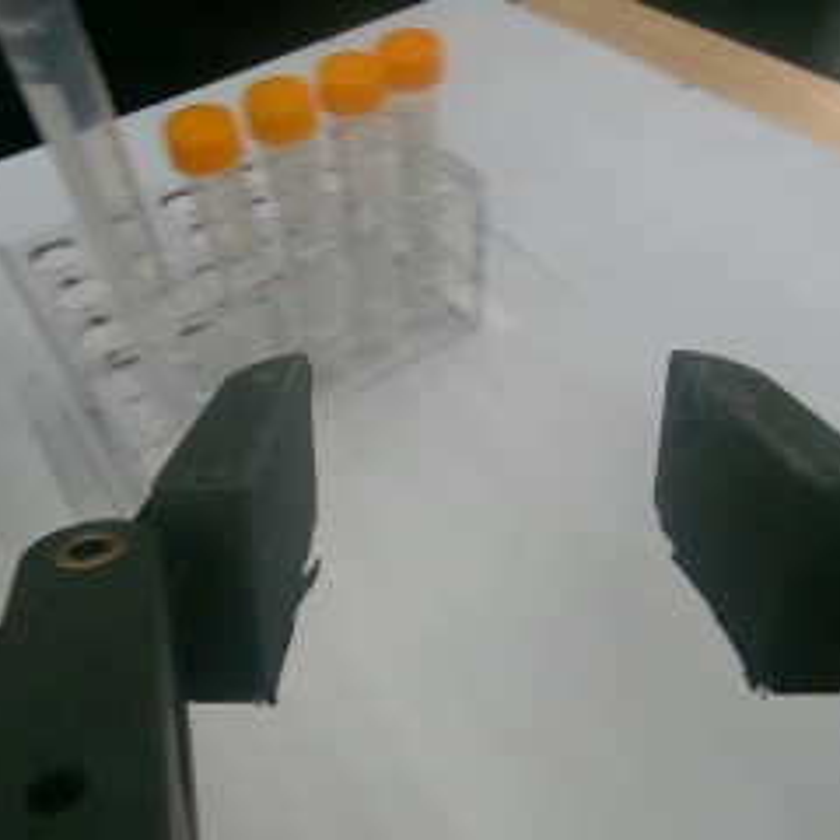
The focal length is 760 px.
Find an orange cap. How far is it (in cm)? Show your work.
Position in the image: (204, 141)
Endpoints: (169, 140), (239, 140)
Size in pixels = 239 - 169 = 70 px
True size: about 1.9 cm
Distance from the camera = focal length * true size / size in pixels = 760 * 1.9 / 70 = 20.6 cm
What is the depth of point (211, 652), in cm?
7.7
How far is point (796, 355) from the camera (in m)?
0.307
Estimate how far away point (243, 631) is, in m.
0.077
